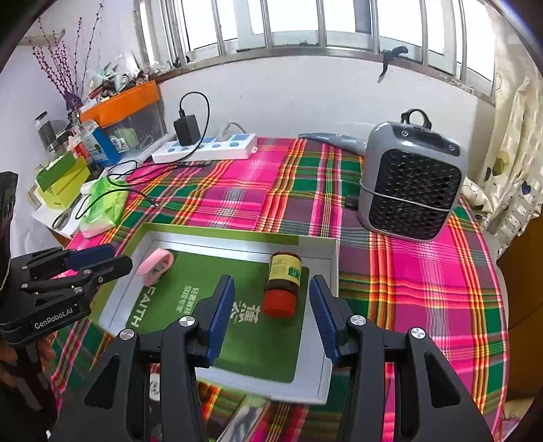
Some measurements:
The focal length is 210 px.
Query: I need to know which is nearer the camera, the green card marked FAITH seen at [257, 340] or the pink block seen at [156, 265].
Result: The green card marked FAITH.
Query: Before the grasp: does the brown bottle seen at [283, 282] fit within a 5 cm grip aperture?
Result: Yes.
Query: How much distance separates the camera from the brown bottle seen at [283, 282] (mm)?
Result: ~170 mm.
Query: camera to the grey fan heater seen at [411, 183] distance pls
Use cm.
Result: ~16.5 cm.
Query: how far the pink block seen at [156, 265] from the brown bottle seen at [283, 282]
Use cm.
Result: ~14.8 cm.
